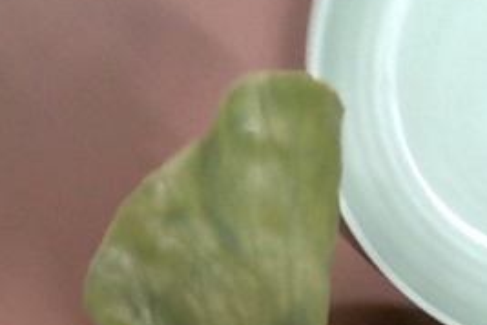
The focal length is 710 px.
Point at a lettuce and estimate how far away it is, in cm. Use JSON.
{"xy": [207, 289], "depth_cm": 14.6}
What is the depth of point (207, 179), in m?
0.148
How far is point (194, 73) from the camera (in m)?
0.258
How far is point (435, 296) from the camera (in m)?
0.249
